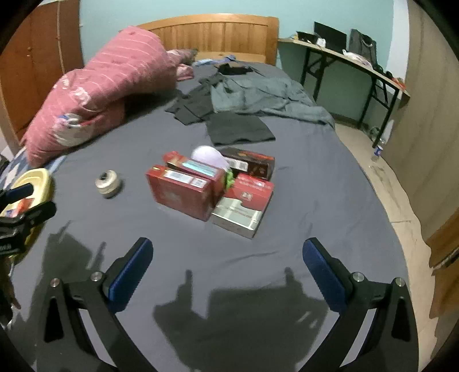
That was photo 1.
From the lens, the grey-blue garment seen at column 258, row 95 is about 19.0 inches away.
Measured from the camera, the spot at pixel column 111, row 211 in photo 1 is 9.4 inches away.
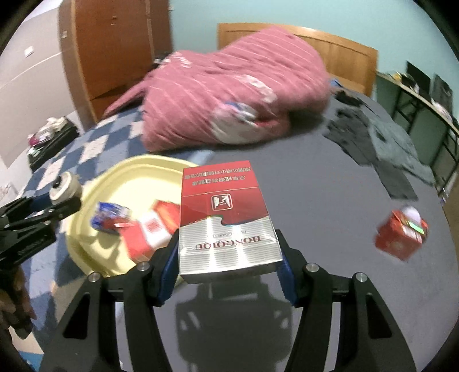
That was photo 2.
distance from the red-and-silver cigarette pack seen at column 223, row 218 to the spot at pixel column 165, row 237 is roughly 4.9 inches
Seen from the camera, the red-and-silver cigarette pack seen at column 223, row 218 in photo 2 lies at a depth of 4.1 inches.
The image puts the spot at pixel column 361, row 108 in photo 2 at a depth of 28.1 inches.
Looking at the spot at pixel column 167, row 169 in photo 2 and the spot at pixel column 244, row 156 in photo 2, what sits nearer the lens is the spot at pixel column 167, row 169 in photo 2.
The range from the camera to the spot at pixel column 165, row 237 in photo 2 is 7.8 inches.
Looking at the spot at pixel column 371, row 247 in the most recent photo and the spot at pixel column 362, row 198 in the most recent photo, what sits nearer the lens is the spot at pixel column 371, row 247 in the most recent photo.
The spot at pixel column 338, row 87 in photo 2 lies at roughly 34.4 inches from the camera.
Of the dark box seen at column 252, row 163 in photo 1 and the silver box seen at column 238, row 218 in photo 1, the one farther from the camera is the dark box.
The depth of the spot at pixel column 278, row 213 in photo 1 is 9.3 inches.
